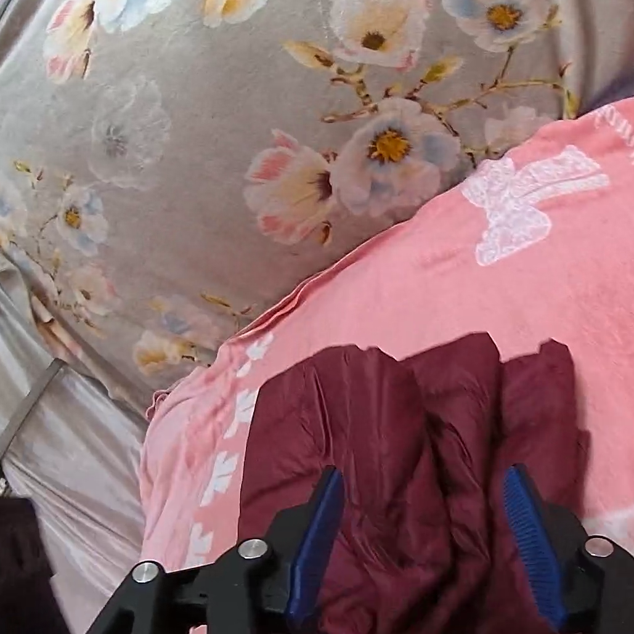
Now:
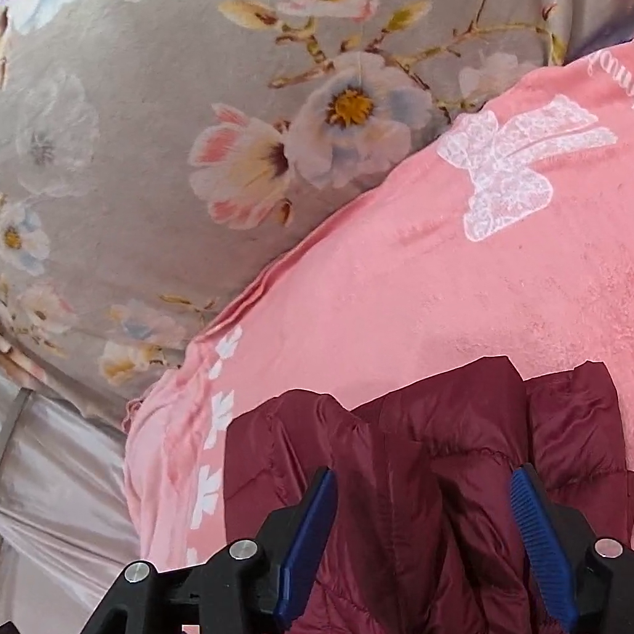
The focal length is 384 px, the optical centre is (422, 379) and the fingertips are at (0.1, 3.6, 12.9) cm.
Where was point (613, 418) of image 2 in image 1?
[567, 379]
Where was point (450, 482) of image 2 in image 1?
[434, 414]
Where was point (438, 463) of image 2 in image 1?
[427, 402]
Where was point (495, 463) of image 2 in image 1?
[469, 400]
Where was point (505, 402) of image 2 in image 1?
[482, 363]
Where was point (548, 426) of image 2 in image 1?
[514, 383]
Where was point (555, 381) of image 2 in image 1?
[526, 357]
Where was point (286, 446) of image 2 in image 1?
[316, 387]
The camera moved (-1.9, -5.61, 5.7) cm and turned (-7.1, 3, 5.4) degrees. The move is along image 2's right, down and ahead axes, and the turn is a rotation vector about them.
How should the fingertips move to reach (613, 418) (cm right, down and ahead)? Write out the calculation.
Same point in image 1: (567, 379)
Lens distortion: noticeable, but triangulation still works here
Without the rotation = (567, 379) rotated by (7.1, -3, -5.4) degrees = (543, 319)
Disparity in y = 319 - 418 = -99 px
Pixels from centre = 319 - 379 = -60 px
Depth = (focal length * move down - pixels from centre * move ahead) / disparity = (384 * (-5.61) - (-60) * 5.7) / (-99) = (-2154.24 - (-342)) / (-99) = -1812.24 / (-99) = 18.3 cm
Right of the camera ~ 10.0 cm
Down from the camera ~ 2.0 cm
Offset = (right, down, depth) - fingertips = (10.0, 2.0, 18.3) - (0.1, 3.6, 12.9) = (9.9, -1.6, 5.4) cm
Would the fingertips close on that exact spot? no
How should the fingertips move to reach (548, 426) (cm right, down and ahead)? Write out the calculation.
Same point in image 1: (514, 383)
Lens distortion: small
Without the rotation = (514, 383) rotated by (7.1, -3, -5.4) degrees = (491, 328)
Disparity in y = 328 - 426 = -98 px
Pixels from centre = 328 - 379 = -51 px
Depth = (focal length * move down - pixels from centre * move ahead) / disparity = (384 * (-5.61) - (-51) * 5.7) / (-98) = (-2154.24 - (-290.7)) / (-98) = -1863.54 / (-98) = 19.0 cm
Right of the camera ~ 6.5 cm
Down from the camera ~ 2.5 cm
Offset = (right, down, depth) - fingertips = (6.5, 2.5, 19.0) - (0.1, 3.6, 12.9) = (6.4, -1.1, 6.1) cm
Would the fingertips close on that exact spot? no
